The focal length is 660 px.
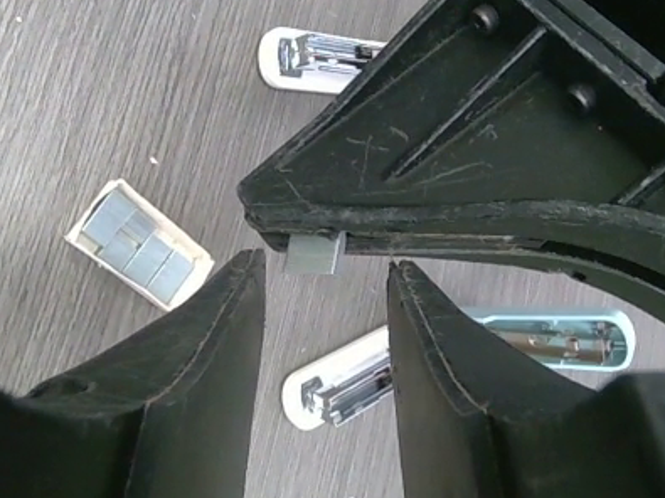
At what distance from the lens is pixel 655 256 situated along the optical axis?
5.27 inches

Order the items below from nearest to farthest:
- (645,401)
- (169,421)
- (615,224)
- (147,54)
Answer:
(645,401)
(169,421)
(615,224)
(147,54)

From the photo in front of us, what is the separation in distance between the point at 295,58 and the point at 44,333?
0.167 meters

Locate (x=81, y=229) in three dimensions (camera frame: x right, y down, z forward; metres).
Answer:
(-0.101, -0.008, 0.265)

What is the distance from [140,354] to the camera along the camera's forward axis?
0.091m

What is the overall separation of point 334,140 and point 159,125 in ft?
0.521

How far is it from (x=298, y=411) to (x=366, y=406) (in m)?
0.034

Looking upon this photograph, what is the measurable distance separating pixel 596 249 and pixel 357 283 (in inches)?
8.83

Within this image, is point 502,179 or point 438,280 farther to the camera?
point 438,280

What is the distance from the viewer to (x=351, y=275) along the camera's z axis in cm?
35.8

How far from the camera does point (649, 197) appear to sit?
133 millimetres

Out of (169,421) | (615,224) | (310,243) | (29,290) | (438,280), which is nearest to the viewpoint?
(169,421)

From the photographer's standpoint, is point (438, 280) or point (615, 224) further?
point (438, 280)

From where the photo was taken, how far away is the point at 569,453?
4.5 centimetres

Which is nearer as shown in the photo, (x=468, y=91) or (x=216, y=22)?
(x=468, y=91)

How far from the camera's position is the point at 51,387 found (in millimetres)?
77

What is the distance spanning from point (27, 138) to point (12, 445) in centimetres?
24.7

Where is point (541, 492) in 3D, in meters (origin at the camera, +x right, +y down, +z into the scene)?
(0.016, 0.018, 0.051)

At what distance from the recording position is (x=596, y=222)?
131 millimetres

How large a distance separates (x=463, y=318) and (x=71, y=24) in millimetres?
230

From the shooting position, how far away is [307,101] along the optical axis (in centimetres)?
33.4

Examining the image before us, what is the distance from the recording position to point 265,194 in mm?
156

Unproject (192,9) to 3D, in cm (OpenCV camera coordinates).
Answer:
(-6.4, -11.1, 29.5)
